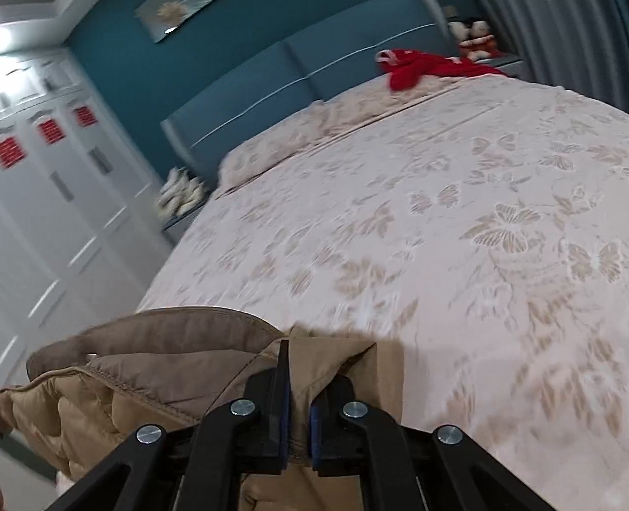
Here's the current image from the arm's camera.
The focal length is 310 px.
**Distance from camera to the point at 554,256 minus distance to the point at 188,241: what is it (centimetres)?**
Just about -94.6 cm.

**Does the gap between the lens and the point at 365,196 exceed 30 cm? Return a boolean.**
true

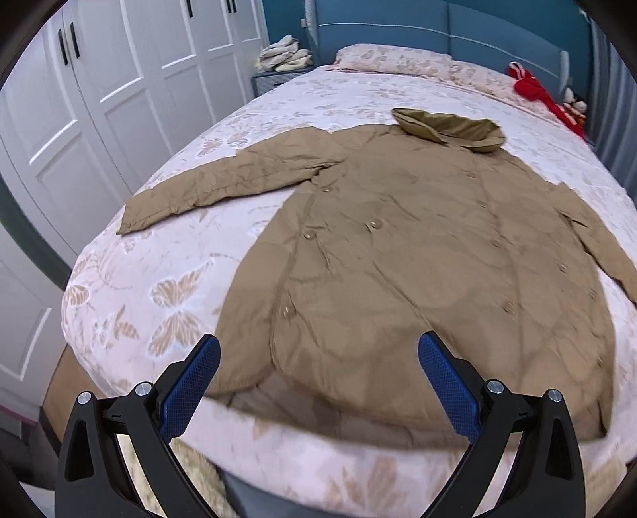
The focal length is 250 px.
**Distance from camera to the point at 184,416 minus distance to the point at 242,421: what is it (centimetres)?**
Just about -11.2 cm.

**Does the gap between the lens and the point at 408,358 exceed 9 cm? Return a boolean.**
true

